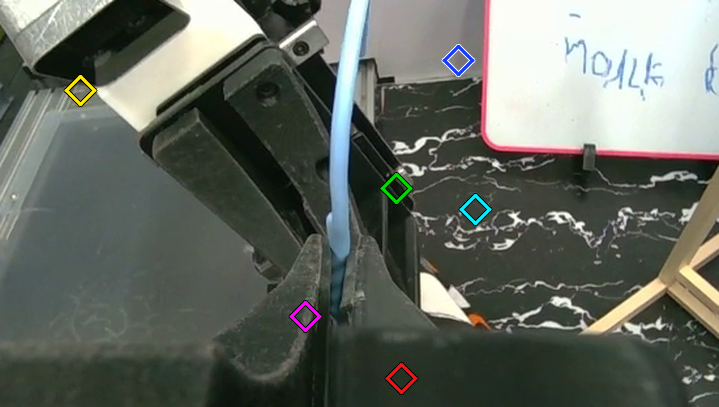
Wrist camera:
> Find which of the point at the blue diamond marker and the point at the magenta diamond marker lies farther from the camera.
the point at the blue diamond marker
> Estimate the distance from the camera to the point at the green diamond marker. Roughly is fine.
~244 millimeters
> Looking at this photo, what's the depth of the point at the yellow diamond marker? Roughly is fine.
~942 millimeters
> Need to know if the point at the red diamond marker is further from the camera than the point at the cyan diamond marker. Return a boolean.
false
